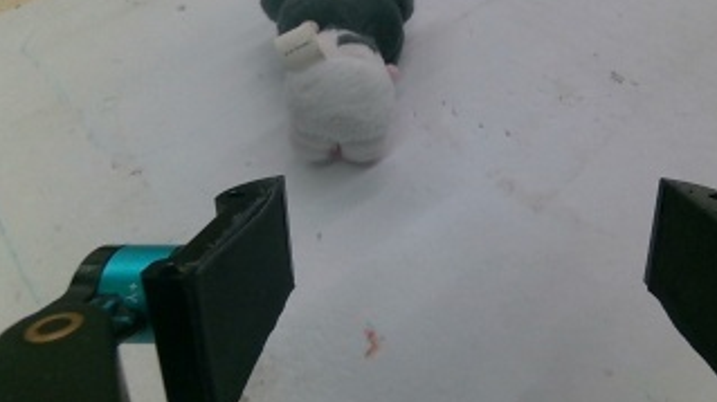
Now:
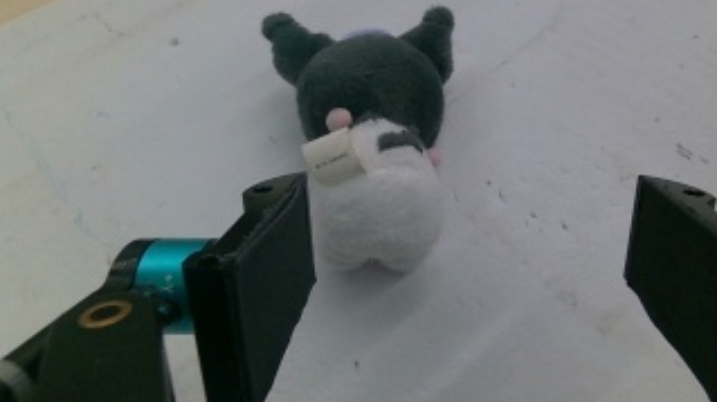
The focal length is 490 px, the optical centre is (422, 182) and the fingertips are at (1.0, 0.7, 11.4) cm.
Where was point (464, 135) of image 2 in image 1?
[424, 69]
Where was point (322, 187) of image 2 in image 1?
[290, 73]
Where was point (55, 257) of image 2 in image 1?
[68, 163]
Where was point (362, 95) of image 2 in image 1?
[328, 12]
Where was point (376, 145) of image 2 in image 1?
[336, 42]
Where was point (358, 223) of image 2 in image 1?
[318, 99]
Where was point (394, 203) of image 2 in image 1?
[347, 82]
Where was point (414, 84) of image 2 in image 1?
[374, 8]
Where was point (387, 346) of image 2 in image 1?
[349, 221]
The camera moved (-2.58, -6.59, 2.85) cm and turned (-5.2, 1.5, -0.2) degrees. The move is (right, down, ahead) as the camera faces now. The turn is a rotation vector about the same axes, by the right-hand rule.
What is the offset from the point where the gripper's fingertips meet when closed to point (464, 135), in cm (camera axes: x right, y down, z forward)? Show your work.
In image 1: (424, 69)
Lens distortion: small
Corrected for the turn = (424, 69) rotated by (5.2, -1.5, 0.2) degrees = (412, 21)
Parallax in y = 21 - 135 = -114 px
Pixels from centre = 21 - 182 = -161 px
Depth = (focal length * move down - pixels from centre * move ahead) / parallax = (490 * (-6.59) - (-161) * 2.85) / (-114) = (-3229.1 - (-458.85)) / (-114) = -2770.25 / (-114) = 24.3 cm
Right of the camera = (x - centre x) * depth / focal length = (464 - 422) * 24.3 / 490 = 2.1 cm
Down from the camera = (y - centre y) * depth / focal length = (135 - 182) * 24.3 / 490 = -2.3 cm
Offset = (right, down, depth) - fingertips = (2.1, -2.3, 24.3) - (1.0, 0.7, 11.4) = (1.1, -3.0, 12.9) cm
Is that point where the fingertips would close? no
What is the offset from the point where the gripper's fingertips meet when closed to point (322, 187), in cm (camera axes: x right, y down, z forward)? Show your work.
In image 1: (290, 73)
Lens distortion: small
Corrected for the turn = (290, 73) rotated by (5.2, -1.5, 0.2) degrees = (273, 24)
Parallax in y = 24 - 187 = -163 px
Pixels from centre = 24 - 182 = -158 px
Depth = (focal length * move down - pixels from centre * move ahead) / parallax = (490 * (-6.59) - (-158) * 2.85) / (-163) = (-3229.1 - (-450.3)) / (-163) = -2778.8 / (-163) = 17.0 cm
Right of the camera = (x - centre x) * depth / focal length = (322 - 422) * 17.0 / 490 = -3.5 cm
Down from the camera = (y - centre y) * depth / focal length = (187 - 182) * 17.0 / 490 = 0.2 cm
Offset = (right, down, depth) - fingertips = (-3.5, 0.2, 17.0) - (1.0, 0.7, 11.4) = (-4.5, -0.5, 5.6) cm
Is that point where the fingertips would close? no
